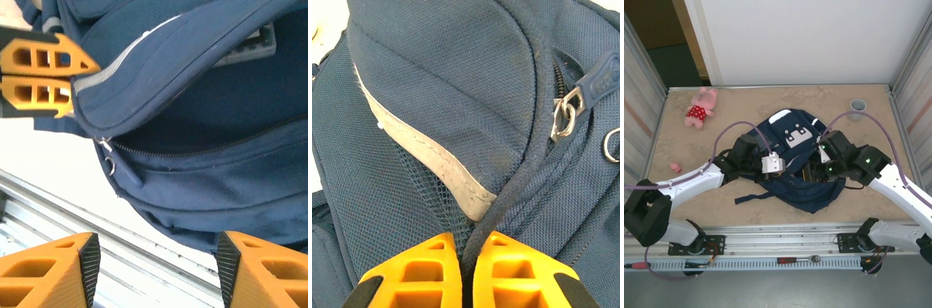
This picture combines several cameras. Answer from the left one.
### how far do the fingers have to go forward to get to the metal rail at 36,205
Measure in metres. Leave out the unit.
0.24

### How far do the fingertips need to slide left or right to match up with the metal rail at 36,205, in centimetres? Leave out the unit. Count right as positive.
-19

